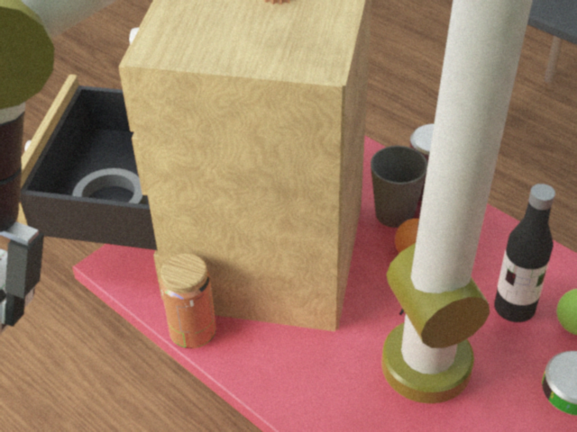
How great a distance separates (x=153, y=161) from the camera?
113.5cm

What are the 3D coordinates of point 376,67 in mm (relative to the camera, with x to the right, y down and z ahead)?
(264, -448, 2768)

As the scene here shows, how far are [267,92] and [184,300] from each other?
33.1cm

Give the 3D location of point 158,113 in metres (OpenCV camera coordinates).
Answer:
(-0.152, -0.120, 1.078)

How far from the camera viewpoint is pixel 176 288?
1200 mm

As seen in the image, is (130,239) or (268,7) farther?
(130,239)

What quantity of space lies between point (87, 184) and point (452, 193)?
58.2 centimetres

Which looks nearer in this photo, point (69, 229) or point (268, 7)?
point (268, 7)

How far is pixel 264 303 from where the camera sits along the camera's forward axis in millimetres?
1296

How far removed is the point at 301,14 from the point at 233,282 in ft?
1.265

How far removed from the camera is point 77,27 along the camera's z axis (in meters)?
2.948

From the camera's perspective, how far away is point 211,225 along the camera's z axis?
1.199 meters

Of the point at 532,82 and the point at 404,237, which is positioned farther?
the point at 532,82

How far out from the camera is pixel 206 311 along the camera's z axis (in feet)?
4.096

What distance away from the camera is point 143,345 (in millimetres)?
2058

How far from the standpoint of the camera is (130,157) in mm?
1407

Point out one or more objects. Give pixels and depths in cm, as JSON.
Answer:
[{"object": "bottle", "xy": [526, 259], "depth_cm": 122.1}, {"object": "jar", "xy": [187, 301], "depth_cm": 121.4}]

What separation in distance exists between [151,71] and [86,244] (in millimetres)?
1312
